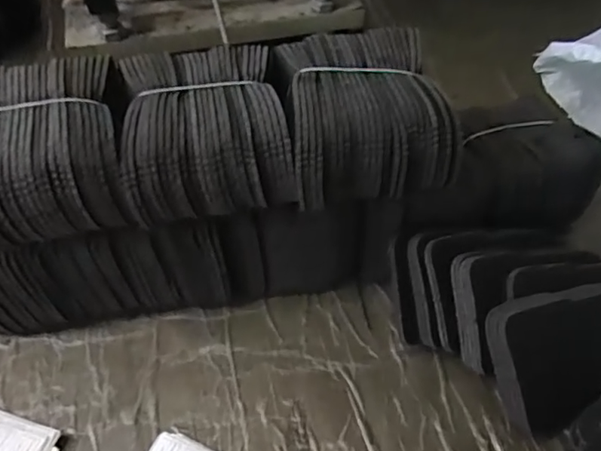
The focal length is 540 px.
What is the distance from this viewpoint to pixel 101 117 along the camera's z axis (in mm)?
380

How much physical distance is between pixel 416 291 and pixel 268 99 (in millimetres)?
187

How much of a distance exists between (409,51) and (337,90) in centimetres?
7.2

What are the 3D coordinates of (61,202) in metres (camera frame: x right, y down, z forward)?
(-0.154, -0.015, 0.363)

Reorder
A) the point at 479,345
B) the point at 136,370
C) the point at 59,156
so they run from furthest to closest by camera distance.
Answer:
1. the point at 136,370
2. the point at 479,345
3. the point at 59,156

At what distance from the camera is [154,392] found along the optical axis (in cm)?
43.4

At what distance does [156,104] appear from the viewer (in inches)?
15.49

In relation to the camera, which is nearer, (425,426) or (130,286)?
(425,426)

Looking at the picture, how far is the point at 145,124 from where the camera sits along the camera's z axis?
37.9cm

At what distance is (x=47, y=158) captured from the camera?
1.173 ft

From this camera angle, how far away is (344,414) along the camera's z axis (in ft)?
1.370

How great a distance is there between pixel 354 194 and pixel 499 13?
0.492 meters

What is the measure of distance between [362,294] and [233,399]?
0.466 ft

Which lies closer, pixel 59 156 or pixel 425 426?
pixel 59 156

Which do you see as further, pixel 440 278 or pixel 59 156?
pixel 440 278

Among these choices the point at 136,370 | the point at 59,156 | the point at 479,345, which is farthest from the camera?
the point at 136,370

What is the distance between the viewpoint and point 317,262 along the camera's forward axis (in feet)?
1.507

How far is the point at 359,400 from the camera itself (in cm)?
42.4

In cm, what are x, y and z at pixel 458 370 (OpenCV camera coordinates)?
(13.0, 11.9, 43.6)

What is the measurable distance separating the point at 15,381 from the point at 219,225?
20.9 cm

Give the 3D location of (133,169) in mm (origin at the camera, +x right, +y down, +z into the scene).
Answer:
(-108, -36, 363)

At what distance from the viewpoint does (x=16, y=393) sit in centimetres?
43.7

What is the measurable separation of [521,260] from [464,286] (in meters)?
0.055
